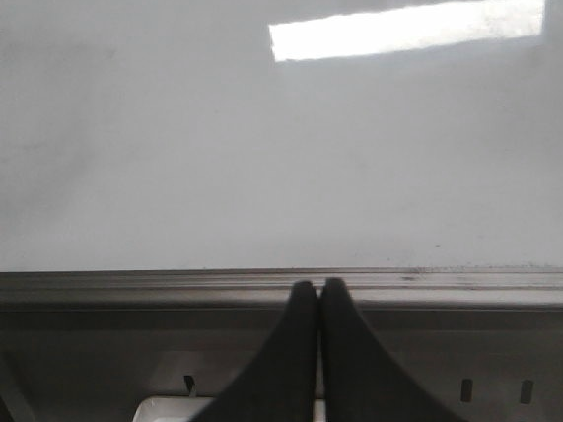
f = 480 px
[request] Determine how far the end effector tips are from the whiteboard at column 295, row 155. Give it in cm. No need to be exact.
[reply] 16 cm
